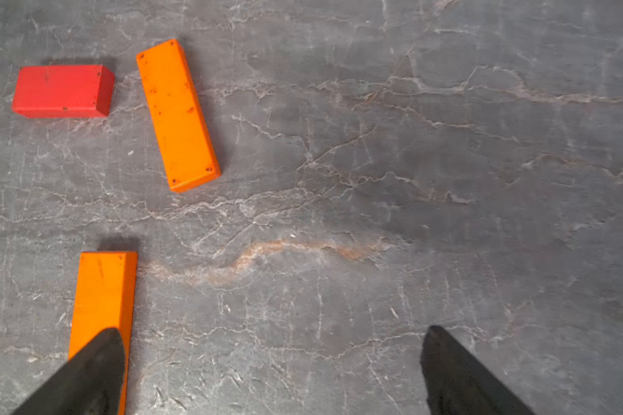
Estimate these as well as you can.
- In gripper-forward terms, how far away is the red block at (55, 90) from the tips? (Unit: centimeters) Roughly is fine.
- 16 cm
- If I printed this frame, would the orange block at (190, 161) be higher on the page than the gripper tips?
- yes
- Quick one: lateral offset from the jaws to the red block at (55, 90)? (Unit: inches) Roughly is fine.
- 6 in left
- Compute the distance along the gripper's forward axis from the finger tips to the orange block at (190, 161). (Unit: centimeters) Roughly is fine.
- 12 cm
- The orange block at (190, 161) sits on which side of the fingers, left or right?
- left
